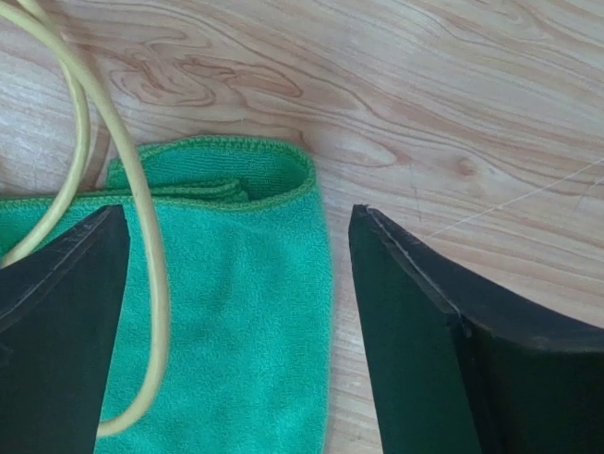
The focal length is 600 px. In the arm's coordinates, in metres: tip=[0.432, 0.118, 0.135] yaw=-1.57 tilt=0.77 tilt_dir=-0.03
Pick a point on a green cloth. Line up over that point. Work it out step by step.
Green cloth: at (232, 424)
Going straight down, the gripper lands at: (232, 163)
Error right in the image ≈ -0.001 m
Error up in the image ≈ -0.122 m
Image right, in the arm's axes = (cos(yaw), sin(yaw)) = (cos(-1.57), sin(-1.57)) = (0.001, -1.000)
Image up, in the arm's axes = (-sin(yaw), cos(yaw)) = (1.000, 0.001)
Move = error right · image right + error up · image up = -0.001 · (0.001, -1.000) + (-0.122) · (1.000, 0.001) = (-0.122, 0.001) m
New position = tip + move = (0.432, 0.118) + (-0.122, 0.001) = (0.310, 0.119) m
Distance to move = √((-0.122)² + 0.001²) = 0.122 m
Lined up to begin with (within 0.02 m)? 0.122 ≥ 0.02, so no
